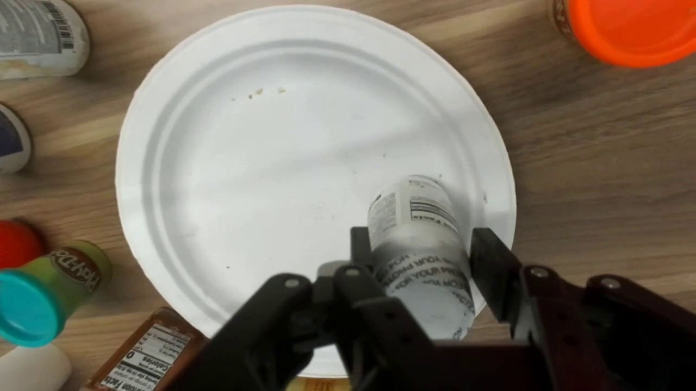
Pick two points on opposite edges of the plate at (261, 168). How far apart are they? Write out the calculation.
True size ≈ 21.4 cm
Edges: (118, 206), (479, 98)
Apparent size = √((479 - 118)² + (206 - 98)²) = 377 px
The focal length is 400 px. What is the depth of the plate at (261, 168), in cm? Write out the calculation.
Depth = focal length × true size / apparent size = 400 × 21.4 / 377 = 22.7 cm
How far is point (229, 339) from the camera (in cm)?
9.4
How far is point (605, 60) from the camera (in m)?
0.14
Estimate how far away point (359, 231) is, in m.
0.16
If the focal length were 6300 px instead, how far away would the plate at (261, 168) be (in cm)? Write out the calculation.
Depth = focal length × true size / apparent size = 6300 × 21.4 / 377 = 357.6 cm
